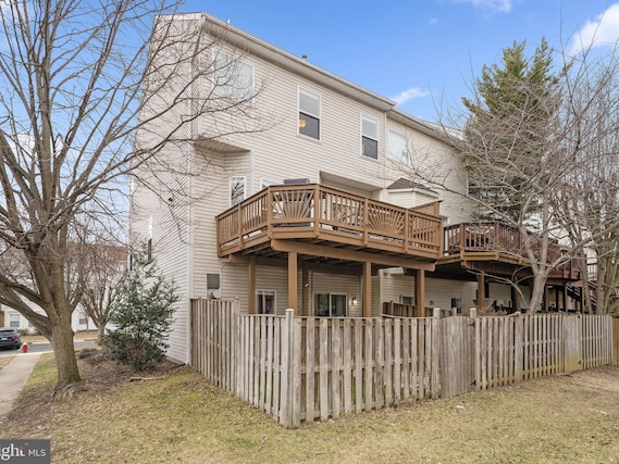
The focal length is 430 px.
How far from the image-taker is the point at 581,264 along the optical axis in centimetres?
1416

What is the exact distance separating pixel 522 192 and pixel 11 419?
13.6 m

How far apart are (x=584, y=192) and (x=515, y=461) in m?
8.69

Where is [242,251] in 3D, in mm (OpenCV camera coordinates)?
(-1770, 515, 11298)

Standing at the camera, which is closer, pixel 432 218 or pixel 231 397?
pixel 231 397

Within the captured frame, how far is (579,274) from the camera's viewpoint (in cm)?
1873

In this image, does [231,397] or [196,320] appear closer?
[231,397]

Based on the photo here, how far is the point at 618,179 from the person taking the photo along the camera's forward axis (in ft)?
33.2

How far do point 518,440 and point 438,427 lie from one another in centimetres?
107

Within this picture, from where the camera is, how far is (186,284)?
12072 mm

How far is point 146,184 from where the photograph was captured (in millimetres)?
8848

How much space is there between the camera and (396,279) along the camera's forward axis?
1651cm

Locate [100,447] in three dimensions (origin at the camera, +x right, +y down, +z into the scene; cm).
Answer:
(-280, 290, 583)

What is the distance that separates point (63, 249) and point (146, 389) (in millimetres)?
3473

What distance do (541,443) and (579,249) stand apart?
7.78 m

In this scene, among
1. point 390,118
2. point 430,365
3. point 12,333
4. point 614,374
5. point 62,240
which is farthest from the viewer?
point 12,333

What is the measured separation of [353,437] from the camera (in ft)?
19.1

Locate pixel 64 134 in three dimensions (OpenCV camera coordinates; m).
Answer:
(-4.87, -1.95, 8.66)

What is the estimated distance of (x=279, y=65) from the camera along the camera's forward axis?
13.6 meters

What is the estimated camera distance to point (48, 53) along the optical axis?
8.10 metres

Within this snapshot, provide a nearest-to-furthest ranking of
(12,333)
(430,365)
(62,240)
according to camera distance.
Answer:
(430,365)
(62,240)
(12,333)

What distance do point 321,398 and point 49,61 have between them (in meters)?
7.93
